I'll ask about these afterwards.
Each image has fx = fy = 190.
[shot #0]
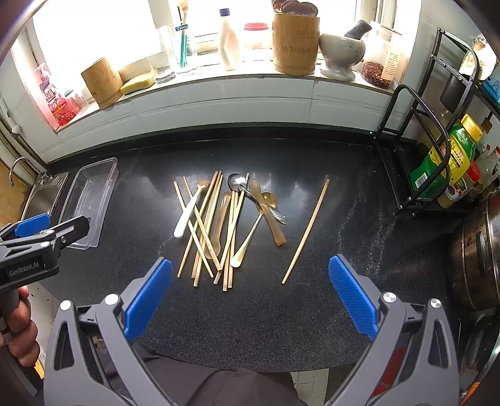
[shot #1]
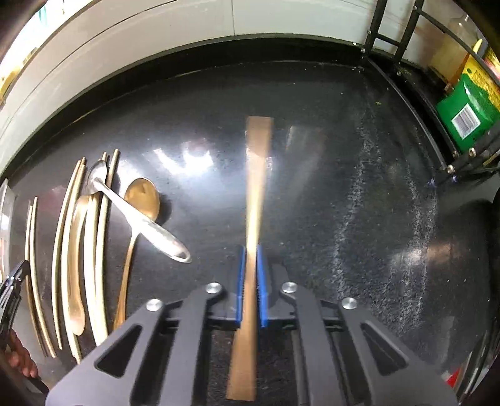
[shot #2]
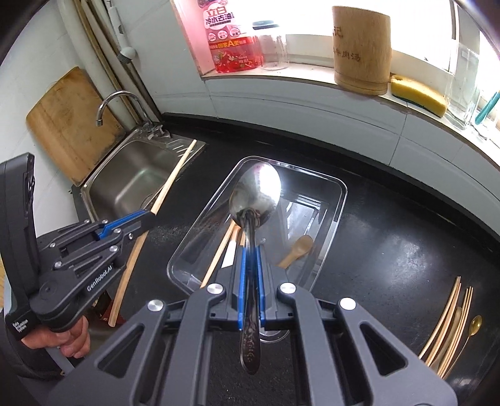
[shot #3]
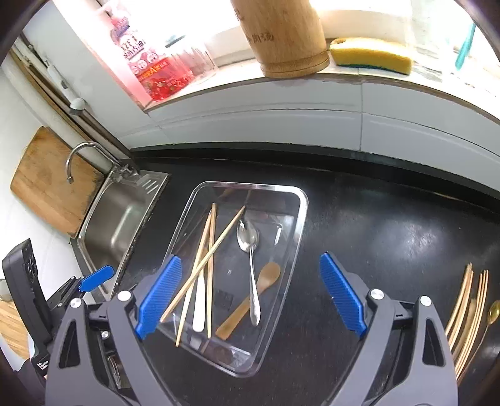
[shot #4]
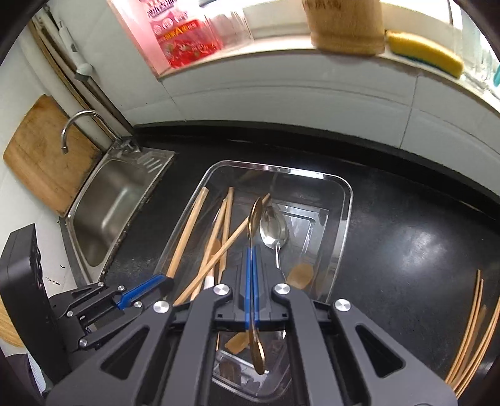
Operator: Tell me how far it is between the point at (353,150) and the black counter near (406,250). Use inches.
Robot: ~6.4 inches.
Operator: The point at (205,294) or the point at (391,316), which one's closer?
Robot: The point at (205,294).
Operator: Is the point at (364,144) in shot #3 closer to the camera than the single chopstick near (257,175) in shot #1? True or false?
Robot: False.
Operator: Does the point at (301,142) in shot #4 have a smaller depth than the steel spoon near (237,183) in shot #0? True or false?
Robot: True.
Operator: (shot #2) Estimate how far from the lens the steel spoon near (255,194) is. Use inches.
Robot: ~6.1 inches.
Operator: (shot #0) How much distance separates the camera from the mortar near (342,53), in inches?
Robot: ~10.1 inches.
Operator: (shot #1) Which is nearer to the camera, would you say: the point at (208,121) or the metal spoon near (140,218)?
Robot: The metal spoon near (140,218).
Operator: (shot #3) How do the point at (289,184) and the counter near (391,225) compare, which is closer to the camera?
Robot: The counter near (391,225).
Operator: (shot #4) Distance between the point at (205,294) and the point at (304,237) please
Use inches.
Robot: ~7.1 inches.
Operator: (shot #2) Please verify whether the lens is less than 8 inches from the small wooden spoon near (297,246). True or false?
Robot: False.
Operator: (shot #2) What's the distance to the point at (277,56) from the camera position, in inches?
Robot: ~11.8 inches.
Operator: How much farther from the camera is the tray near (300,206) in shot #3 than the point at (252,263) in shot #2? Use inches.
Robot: 5.7 inches.
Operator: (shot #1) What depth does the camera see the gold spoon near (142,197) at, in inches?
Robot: ~5.1 inches.
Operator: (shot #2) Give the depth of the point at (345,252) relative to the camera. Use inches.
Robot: ~10.8 inches.
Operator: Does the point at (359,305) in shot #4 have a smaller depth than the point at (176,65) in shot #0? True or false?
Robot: True.
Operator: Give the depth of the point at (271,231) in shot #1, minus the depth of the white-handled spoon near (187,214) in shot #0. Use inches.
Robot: -8.9 inches.
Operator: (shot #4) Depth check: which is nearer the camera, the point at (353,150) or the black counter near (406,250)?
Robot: The black counter near (406,250).
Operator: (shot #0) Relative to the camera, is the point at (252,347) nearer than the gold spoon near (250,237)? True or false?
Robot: True.
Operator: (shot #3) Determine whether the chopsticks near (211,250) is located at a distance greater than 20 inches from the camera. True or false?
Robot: False.
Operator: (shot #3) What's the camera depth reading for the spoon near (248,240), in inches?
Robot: ~11.8 inches.
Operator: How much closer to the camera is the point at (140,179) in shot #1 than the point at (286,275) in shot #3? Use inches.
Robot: 3.4 inches.
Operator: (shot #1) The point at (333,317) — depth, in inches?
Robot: ~2.6 inches.
